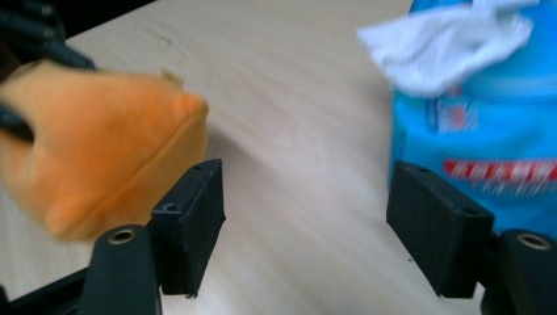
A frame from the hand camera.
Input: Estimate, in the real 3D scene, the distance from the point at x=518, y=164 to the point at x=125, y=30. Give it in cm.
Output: Roughly 54cm.
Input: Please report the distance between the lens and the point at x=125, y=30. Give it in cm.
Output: The point at x=125, y=30 sits about 47cm away.
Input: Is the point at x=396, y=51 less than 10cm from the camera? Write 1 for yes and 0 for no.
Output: 0
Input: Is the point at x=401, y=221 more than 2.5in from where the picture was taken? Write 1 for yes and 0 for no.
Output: 1
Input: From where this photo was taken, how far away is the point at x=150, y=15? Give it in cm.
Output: Roughly 50cm.
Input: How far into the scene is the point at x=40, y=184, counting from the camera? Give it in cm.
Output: Maybe 14cm.
